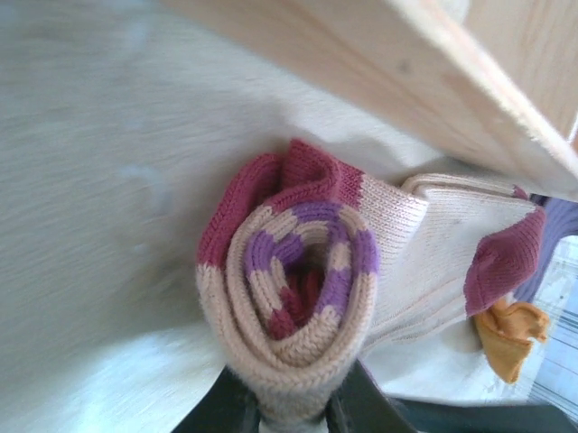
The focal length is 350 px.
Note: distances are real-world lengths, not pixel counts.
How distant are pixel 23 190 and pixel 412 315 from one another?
0.475ft

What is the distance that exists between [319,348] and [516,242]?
5.72 inches

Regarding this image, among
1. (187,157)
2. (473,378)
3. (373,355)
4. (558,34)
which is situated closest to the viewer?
(187,157)

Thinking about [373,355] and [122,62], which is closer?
[122,62]

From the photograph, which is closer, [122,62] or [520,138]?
[122,62]

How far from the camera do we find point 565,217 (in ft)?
0.881

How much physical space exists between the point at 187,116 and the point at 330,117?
0.047 meters

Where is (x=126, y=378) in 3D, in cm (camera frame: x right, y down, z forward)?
(-4.2, 4.3, 9.2)

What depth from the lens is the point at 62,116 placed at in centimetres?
6.7

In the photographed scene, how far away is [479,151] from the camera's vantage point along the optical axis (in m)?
0.126

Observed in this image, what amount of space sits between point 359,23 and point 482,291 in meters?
0.168

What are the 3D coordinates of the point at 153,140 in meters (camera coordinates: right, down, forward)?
(-0.030, -0.017, 0.079)

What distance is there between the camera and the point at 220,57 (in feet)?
0.273

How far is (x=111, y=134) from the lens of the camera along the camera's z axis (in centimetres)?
7.4

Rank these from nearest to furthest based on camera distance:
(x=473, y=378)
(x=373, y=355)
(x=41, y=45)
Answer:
(x=41, y=45), (x=373, y=355), (x=473, y=378)

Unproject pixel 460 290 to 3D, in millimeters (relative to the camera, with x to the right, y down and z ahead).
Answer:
(86, 38, 172)

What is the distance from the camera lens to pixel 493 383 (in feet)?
1.099

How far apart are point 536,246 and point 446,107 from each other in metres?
0.121

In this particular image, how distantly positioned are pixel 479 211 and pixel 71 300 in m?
0.150

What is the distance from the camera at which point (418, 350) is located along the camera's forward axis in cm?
20.2

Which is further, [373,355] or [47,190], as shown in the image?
[373,355]

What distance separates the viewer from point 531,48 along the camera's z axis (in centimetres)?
11.2

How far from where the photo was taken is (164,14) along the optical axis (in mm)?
73
